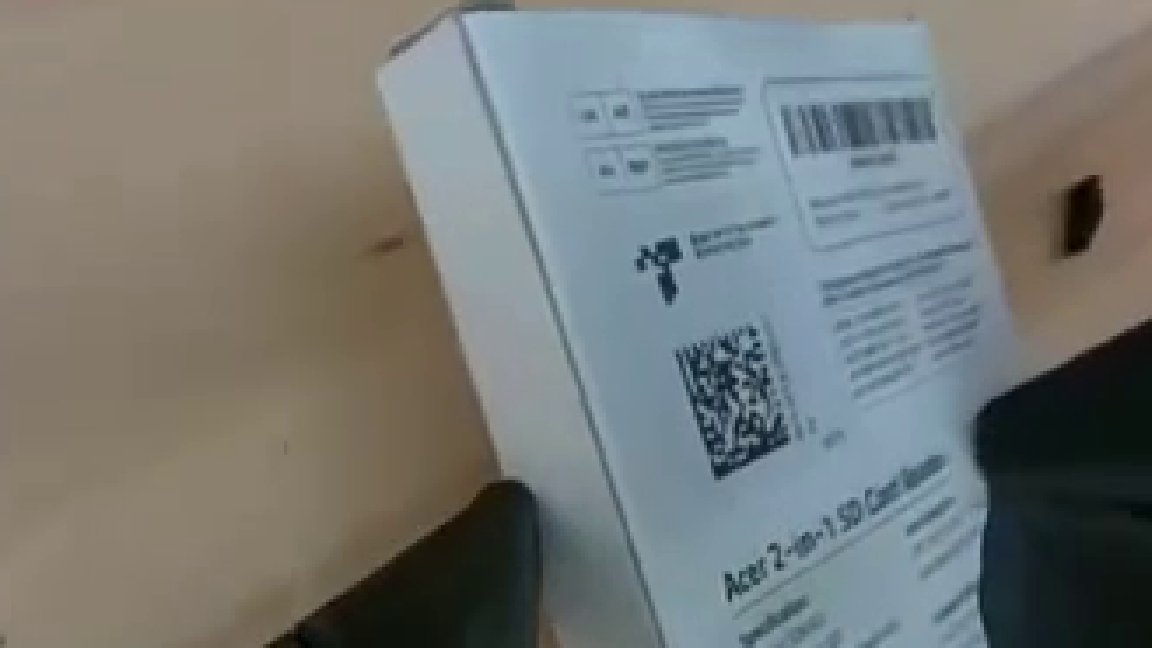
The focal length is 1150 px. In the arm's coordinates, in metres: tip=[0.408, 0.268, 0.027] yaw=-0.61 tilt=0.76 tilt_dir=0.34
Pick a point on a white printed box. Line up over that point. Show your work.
White printed box: pixel (754, 394)
Spot straight below the gripper: (770, 548)
Offset right in the picture ≈ -0.001 m
Offset up in the picture ≈ 0.015 m
Picture right, in the arm's axes = (cos(yaw), sin(yaw)) = (cos(-0.61), sin(-0.61)) = (0.820, -0.573)
Picture up, in the arm's axes = (-sin(yaw), cos(yaw)) = (0.573, 0.820)
Move = offset right × picture right + offset up × picture up = -0.001 × (0.820, -0.573) + 0.015 × (0.573, 0.820) = (0.008, 0.013) m
Target = tip + move = (0.408, 0.268) + (0.008, 0.013) = (0.416, 0.281) m
Distance to move = √(0.008² + 0.013²) = 0.015 m
Lined up before moving (within 0.02 m)? 0.015 < 0.02, so yes
